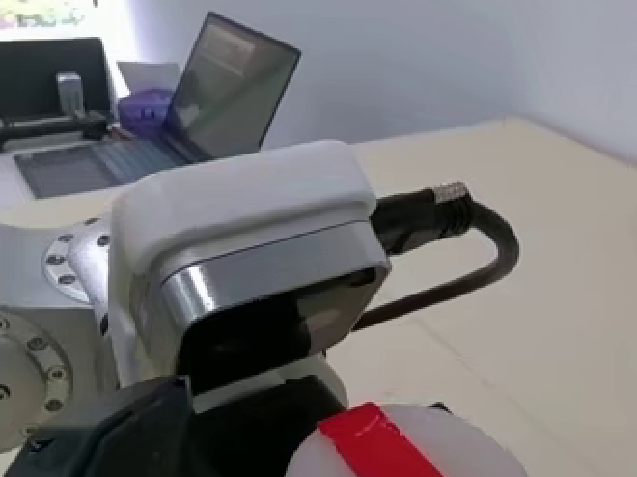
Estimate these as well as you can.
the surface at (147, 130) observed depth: 112.3 centimeters.
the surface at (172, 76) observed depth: 111.6 centimeters.
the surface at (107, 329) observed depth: 20.5 centimeters.
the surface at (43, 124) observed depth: 110.0 centimeters.
